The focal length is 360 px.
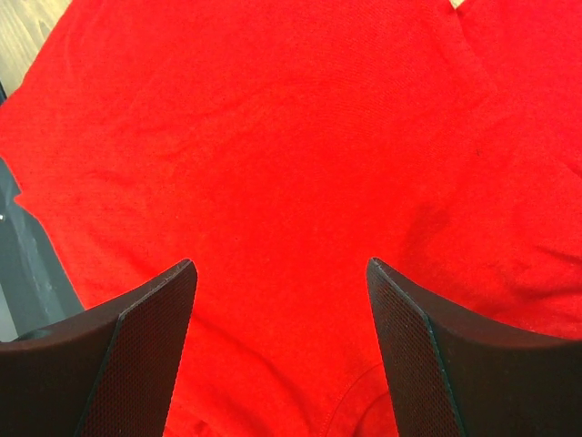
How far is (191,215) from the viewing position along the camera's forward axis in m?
0.326

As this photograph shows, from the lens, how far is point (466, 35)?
236mm

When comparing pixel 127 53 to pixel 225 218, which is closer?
pixel 225 218

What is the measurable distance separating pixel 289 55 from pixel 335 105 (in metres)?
0.062

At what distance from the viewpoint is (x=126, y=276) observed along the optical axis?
358 mm

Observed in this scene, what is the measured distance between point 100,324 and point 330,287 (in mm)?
201

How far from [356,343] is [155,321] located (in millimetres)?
183

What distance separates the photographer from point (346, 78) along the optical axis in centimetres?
27.2

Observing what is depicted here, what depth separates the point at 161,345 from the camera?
0.111m

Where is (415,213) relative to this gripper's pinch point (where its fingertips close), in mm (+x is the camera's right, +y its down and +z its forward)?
(90, -24, 97)

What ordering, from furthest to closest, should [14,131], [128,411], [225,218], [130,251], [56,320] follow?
[14,131] > [56,320] > [130,251] > [225,218] > [128,411]

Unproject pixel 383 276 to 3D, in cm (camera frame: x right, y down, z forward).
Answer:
(3.1, 2.0, 12.5)

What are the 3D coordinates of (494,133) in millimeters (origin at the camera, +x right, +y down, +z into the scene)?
(129, -56, 227)

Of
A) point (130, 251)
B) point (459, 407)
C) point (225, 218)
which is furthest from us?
point (130, 251)

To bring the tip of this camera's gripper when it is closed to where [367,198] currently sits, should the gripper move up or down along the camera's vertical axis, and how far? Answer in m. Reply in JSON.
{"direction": "up", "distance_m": 0.036}

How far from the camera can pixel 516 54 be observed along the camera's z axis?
0.735ft

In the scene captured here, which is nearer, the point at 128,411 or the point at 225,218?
the point at 128,411

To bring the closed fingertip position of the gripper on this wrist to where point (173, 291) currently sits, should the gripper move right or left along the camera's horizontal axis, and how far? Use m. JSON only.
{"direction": "left", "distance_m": 0.035}

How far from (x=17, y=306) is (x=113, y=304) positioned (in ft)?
1.478

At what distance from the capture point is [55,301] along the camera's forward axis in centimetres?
40.6

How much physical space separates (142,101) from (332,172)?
0.219 m

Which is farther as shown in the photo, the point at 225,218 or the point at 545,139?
the point at 225,218

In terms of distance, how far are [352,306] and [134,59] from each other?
1.078ft

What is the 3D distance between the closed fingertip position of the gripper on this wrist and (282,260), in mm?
137

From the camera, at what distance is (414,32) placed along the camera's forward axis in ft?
0.826

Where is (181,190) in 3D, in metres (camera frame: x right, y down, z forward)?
(-0.104, -0.028, 0.332)

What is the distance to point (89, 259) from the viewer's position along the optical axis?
1.256 feet
